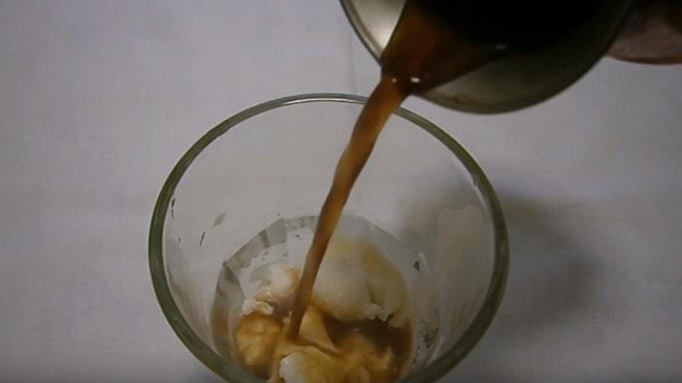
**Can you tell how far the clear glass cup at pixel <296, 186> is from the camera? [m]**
Roughly 0.321 meters.

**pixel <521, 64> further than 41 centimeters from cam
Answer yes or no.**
No.

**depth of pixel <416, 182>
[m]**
Roughly 0.311 meters.

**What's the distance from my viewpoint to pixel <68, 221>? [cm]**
Roughly 33.2 centimeters.

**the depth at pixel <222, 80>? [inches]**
Roughly 14.4 inches.

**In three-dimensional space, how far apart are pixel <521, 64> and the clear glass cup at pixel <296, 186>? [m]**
Roughly 0.085 meters.

